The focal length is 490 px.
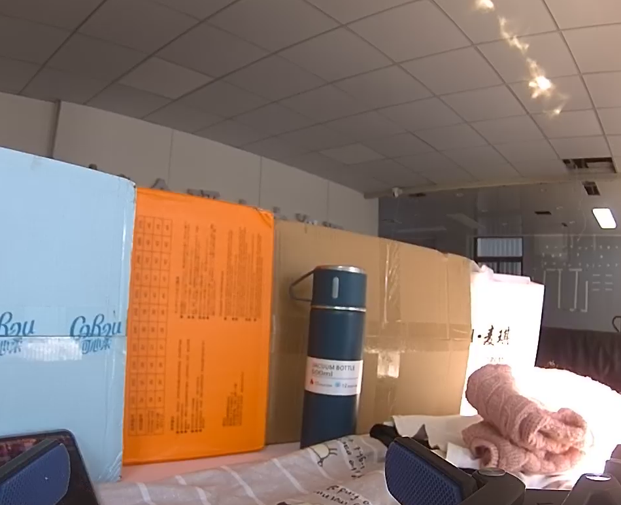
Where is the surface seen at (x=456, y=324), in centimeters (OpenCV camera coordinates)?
(24.8, 11.4, 79.2)

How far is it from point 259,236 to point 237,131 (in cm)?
433.7

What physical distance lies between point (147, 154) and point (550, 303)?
16.848ft

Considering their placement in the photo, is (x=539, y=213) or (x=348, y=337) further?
(x=539, y=213)

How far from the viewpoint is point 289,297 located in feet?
1.919

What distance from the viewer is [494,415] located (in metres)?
0.418

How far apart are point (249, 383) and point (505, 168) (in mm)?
5257

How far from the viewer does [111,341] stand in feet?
1.261

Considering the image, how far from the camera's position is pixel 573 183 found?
203.29 inches

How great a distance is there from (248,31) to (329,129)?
70.27 inches

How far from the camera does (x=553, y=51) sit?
2762mm

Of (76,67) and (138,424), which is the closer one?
(138,424)

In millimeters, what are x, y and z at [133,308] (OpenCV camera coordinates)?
(-175, 54, 461)

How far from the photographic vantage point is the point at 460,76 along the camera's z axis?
3337 mm

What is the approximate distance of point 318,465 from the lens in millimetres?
452

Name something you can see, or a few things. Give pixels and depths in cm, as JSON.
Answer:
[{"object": "orange box", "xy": [198, 326], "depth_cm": 50.6}, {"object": "cardboard box", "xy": [417, 326], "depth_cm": 73.1}, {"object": "dark blue vacuum bottle", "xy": [332, 355], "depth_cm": 54.3}]

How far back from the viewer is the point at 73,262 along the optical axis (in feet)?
1.164

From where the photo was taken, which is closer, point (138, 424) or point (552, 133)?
point (138, 424)
